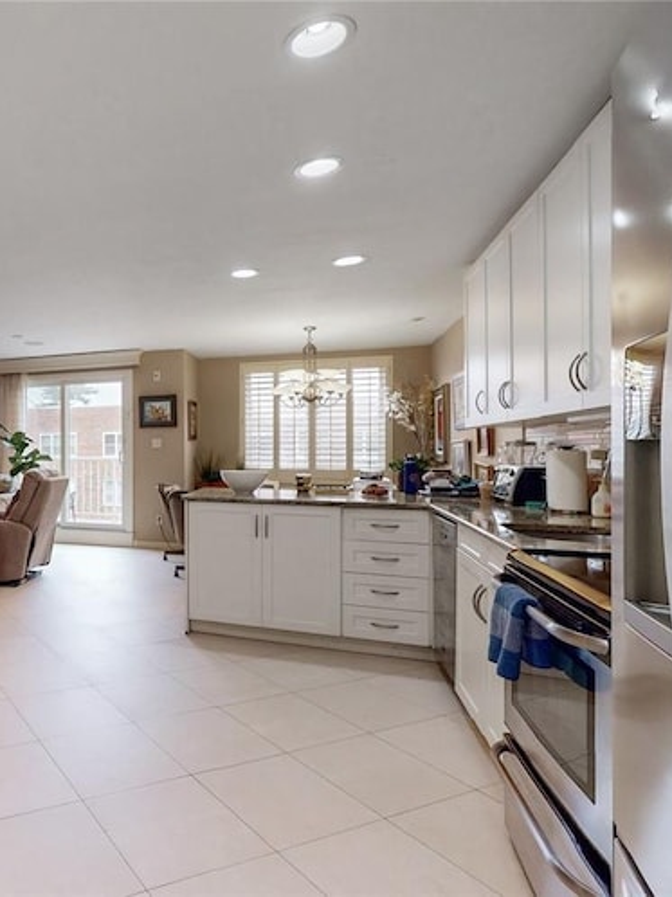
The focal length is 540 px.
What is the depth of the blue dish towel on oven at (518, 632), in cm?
141.2
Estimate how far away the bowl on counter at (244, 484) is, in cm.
361.6
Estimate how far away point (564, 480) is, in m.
2.393
